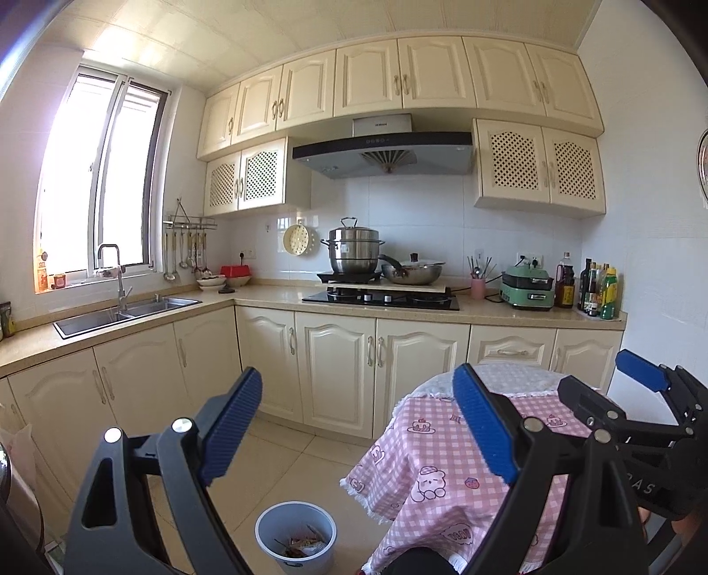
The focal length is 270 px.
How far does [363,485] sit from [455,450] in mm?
304

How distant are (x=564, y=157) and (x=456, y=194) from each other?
28.50 inches

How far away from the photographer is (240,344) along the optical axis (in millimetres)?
1478

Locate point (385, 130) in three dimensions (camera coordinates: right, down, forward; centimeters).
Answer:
(15.0, -85.2, 121.4)

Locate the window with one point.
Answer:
(101,176)

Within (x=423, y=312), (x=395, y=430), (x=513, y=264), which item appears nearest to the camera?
(x=395, y=430)

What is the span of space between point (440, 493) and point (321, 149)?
140.0 centimetres

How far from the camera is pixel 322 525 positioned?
0.661 m

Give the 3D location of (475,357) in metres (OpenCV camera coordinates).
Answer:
(0.507, 0.263, 1.070)

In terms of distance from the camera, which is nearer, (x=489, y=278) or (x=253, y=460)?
(x=253, y=460)

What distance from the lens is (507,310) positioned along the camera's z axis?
113.1 cm

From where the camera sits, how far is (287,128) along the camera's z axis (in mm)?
1342

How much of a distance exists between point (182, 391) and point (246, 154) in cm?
152.8

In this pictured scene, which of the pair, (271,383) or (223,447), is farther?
(271,383)

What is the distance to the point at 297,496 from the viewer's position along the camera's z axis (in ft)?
3.131

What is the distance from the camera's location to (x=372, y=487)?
0.534m

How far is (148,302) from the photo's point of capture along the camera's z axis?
1284 mm

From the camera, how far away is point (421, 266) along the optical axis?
4.207 ft

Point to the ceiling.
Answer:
[176, 40]
